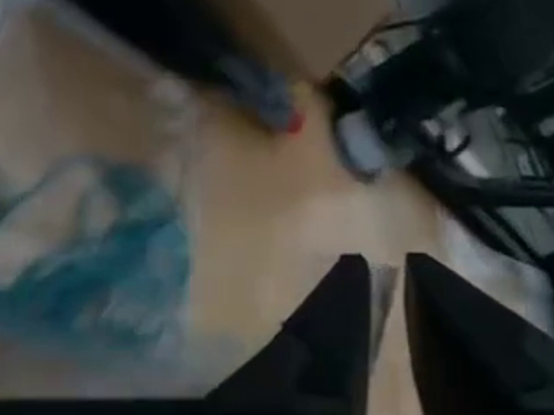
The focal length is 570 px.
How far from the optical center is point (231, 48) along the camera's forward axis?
31.4 cm

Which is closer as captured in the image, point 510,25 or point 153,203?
point 153,203

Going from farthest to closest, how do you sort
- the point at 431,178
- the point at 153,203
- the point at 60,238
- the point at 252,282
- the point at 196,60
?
1. the point at 431,178
2. the point at 196,60
3. the point at 252,282
4. the point at 153,203
5. the point at 60,238

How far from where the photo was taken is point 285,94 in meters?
0.350

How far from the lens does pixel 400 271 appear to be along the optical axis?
41.9 cm

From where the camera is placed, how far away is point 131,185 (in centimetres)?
24.1

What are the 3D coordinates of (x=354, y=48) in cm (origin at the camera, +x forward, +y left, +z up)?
(26.5, -3.7, 7.6)

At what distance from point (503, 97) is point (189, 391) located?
345mm

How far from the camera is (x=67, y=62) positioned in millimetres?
243

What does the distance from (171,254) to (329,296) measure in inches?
6.31

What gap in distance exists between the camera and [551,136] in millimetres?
5090

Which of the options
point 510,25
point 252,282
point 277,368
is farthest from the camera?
point 510,25

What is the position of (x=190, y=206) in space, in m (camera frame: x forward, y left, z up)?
(0.268, 0.039, 0.001)

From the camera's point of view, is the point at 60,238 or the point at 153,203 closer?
the point at 60,238

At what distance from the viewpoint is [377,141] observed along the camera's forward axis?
0.443 meters

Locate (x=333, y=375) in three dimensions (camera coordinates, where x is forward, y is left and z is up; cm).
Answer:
(6.3, -0.6, -1.8)

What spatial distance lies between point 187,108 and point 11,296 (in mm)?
146

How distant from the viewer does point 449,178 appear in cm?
55.3

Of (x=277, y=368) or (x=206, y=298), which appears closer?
(x=277, y=368)

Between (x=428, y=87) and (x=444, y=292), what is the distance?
1.332ft

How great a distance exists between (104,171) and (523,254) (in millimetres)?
592

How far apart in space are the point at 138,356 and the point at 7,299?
0.049m

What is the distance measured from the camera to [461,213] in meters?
0.601
